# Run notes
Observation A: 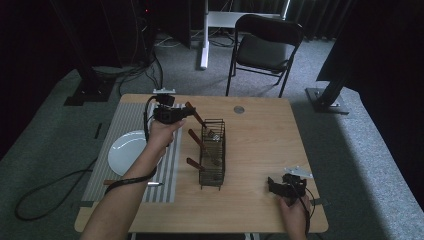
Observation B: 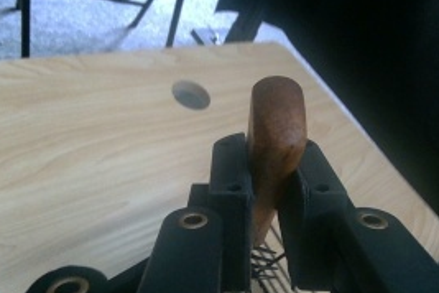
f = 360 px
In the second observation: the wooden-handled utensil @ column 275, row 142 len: 36 millimetres
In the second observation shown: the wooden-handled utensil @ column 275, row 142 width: 12 millimetres
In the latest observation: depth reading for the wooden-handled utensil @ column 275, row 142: 81 millimetres
